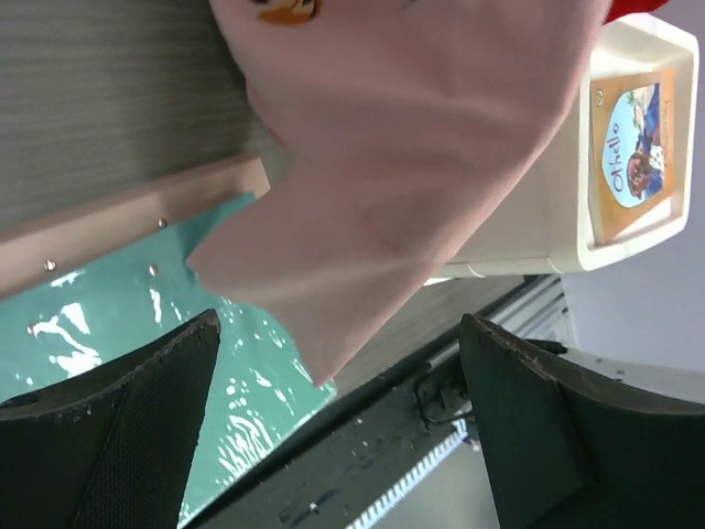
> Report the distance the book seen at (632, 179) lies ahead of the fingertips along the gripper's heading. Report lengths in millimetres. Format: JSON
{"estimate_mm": 227}
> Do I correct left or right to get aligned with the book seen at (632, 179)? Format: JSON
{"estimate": "right"}
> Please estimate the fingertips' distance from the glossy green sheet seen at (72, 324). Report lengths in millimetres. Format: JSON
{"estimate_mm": 256}
